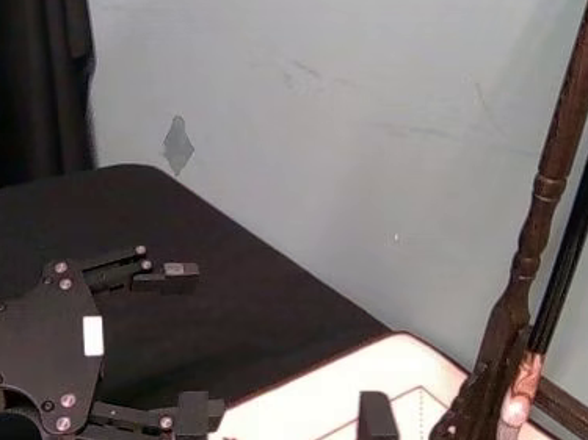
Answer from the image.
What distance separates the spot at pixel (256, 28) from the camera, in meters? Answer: 0.565m
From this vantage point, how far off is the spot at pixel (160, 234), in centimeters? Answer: 61.7cm
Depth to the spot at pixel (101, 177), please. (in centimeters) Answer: 72.6cm
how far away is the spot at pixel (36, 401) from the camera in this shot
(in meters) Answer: 0.247m
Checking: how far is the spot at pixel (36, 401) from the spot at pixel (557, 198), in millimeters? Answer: 236mm
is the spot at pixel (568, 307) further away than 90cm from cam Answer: no
